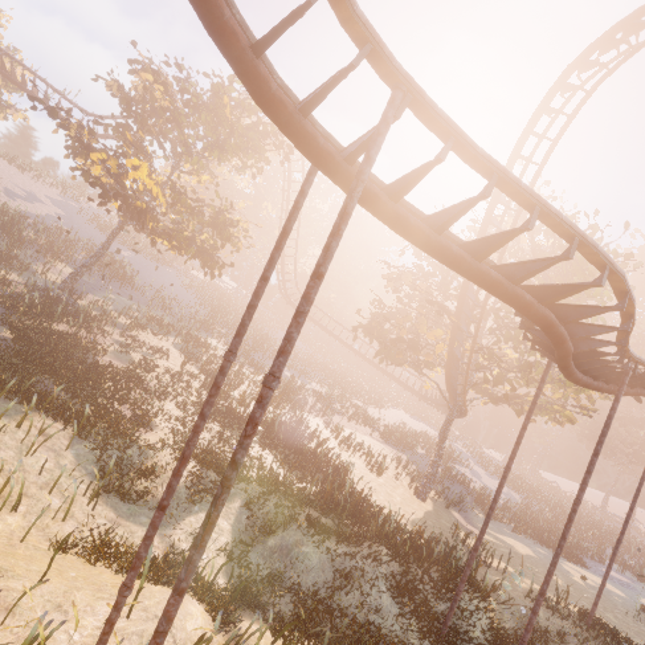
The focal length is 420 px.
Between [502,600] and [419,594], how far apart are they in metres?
5.01

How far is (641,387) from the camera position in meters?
14.0

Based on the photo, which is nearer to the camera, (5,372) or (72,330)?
(5,372)

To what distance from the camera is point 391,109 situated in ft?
17.8

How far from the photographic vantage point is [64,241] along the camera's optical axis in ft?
113

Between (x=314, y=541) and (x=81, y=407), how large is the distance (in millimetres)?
8986

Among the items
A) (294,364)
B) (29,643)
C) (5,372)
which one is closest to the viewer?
(29,643)

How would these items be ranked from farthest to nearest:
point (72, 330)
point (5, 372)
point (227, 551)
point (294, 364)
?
point (294, 364) > point (72, 330) > point (5, 372) > point (227, 551)

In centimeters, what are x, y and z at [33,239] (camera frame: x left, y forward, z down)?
(2054, 3145, -580)

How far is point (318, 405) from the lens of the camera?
34.1m

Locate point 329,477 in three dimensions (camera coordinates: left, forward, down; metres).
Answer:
(-0.34, 19.95, 7.54)

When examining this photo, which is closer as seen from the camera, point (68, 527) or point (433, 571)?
point (68, 527)

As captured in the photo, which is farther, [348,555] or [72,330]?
[72,330]

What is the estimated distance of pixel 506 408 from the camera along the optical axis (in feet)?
212

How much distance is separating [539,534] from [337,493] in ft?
73.0

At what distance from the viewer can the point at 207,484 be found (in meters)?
14.4

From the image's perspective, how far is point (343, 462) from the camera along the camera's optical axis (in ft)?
75.3

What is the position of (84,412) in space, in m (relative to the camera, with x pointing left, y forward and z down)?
(8.06, 14.44, 3.11)

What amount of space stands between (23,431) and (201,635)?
27.5ft

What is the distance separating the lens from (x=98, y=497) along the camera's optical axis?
11284 millimetres

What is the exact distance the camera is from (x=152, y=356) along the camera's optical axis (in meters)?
24.8

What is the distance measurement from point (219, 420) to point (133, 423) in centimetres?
535

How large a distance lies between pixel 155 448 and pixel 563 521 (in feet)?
151
